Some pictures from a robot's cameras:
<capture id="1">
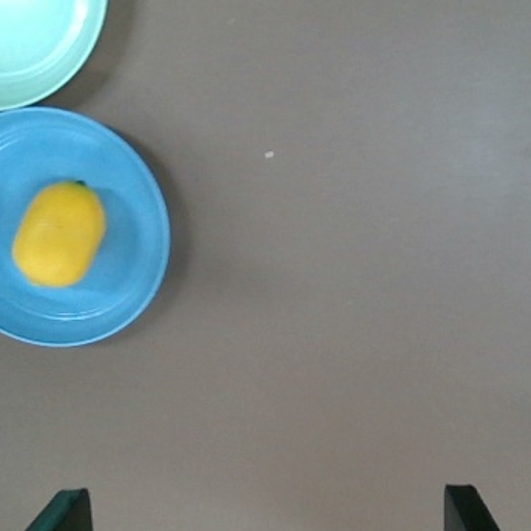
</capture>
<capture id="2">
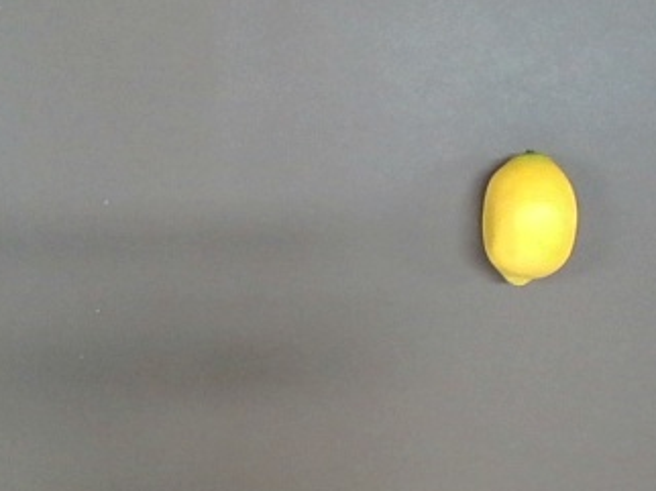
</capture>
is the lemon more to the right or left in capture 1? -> left
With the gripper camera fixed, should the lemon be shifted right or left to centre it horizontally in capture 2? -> left
